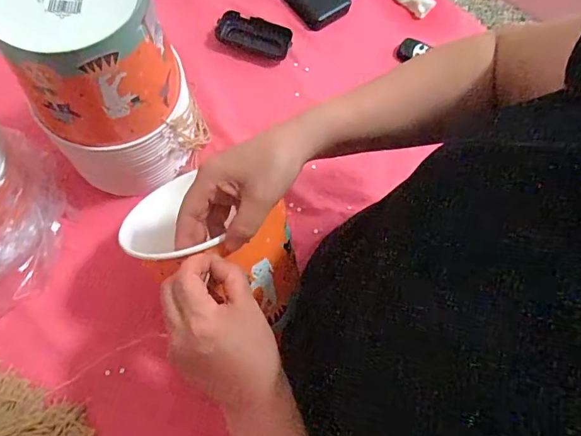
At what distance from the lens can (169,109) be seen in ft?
1.386

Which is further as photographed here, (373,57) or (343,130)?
(373,57)

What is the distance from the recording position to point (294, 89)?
615 millimetres

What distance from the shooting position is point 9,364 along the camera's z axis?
46.0cm

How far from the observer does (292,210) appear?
22.27 inches

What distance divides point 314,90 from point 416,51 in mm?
164

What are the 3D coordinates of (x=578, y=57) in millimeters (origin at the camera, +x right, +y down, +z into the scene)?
(191, -109, 305)

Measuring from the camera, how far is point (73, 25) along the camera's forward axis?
0.309 m

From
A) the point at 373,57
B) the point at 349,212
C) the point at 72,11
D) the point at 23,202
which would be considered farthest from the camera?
the point at 373,57

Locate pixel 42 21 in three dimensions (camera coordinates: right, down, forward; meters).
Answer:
(-0.191, -0.152, 0.305)

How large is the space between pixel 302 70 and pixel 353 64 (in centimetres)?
7.9

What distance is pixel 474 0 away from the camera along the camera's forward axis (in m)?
1.618

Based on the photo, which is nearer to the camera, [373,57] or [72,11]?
[72,11]

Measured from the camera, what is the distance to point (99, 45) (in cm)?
30.4

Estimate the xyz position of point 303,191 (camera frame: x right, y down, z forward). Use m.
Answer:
(0.015, -0.036, 0.573)

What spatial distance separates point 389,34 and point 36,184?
545mm

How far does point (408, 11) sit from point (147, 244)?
0.543 meters

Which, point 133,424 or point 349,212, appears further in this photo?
point 349,212

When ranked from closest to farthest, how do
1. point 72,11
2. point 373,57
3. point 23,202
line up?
1. point 72,11
2. point 23,202
3. point 373,57

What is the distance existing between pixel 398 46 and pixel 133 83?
1.464 ft

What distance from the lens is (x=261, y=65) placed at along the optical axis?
61.6 cm

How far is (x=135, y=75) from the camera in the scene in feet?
1.156

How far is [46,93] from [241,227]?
0.660 feet
